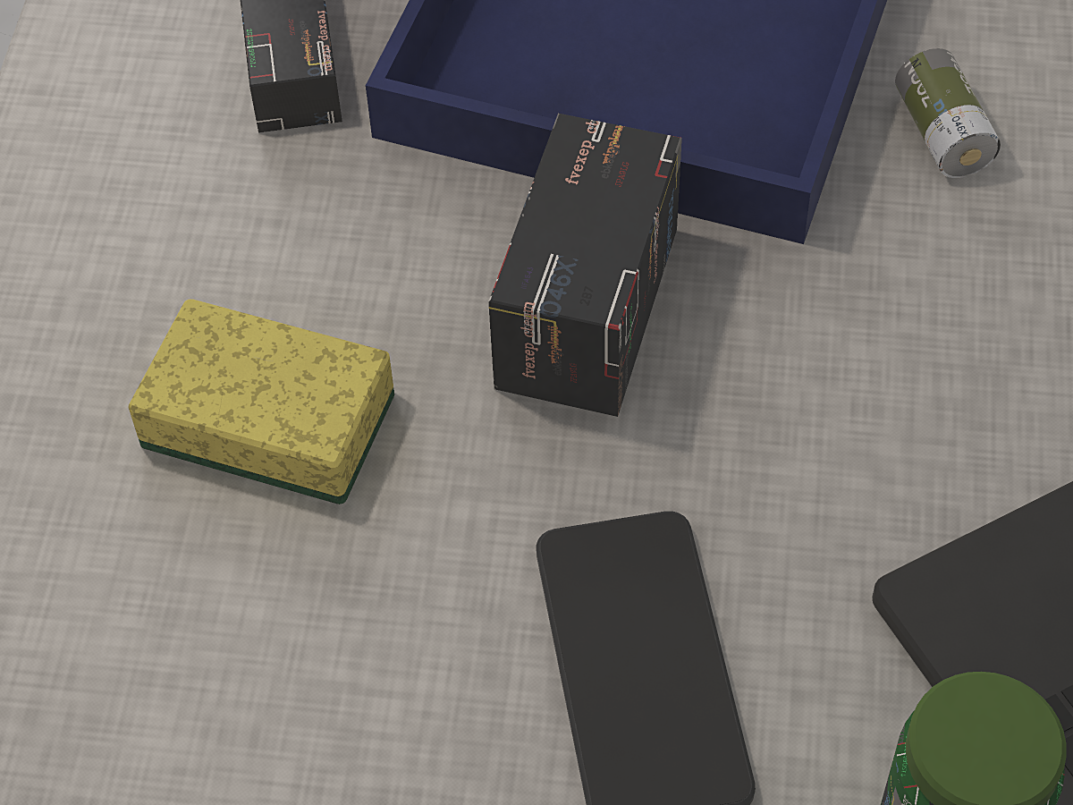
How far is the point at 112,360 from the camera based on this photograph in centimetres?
103.5

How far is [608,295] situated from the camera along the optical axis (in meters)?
0.962

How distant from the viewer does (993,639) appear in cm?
92.6

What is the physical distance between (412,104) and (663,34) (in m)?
0.155

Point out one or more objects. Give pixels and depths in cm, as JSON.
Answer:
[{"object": "sponge", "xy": [263, 401], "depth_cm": 97.8}, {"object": "battery", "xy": [947, 113], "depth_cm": 107.3}]

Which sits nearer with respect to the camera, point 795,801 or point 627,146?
point 795,801

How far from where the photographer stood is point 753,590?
95.6cm

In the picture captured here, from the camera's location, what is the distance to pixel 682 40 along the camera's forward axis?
1.144 m

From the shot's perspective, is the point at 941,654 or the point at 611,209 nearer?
the point at 941,654

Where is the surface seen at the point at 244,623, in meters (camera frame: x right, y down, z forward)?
(-0.131, 0.099, 0.952)

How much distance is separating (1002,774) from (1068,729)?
12.9cm

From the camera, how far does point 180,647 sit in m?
0.946

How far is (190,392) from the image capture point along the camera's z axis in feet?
3.221

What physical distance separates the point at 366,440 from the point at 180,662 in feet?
0.441

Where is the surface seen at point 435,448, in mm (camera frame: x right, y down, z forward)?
(-48, 22, 1002)

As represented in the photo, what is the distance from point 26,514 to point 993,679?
0.451m

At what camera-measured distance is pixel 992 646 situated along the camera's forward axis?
92.4 centimetres
